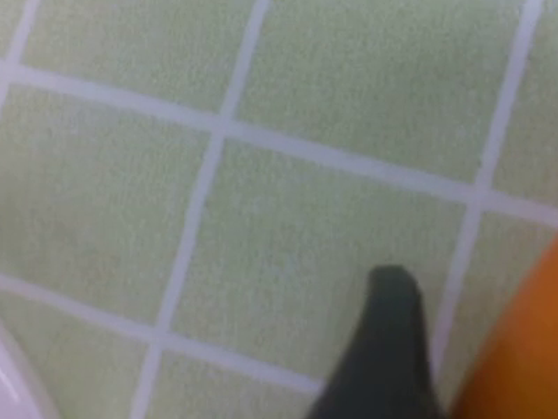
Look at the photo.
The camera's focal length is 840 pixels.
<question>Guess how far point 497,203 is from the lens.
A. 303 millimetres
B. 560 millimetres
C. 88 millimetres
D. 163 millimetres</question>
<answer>D</answer>
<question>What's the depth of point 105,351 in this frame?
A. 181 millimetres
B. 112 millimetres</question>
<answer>A</answer>
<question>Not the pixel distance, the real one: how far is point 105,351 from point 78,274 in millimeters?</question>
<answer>18 millimetres</answer>
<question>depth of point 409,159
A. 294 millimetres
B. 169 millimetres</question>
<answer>B</answer>
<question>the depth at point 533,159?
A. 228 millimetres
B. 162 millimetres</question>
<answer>B</answer>
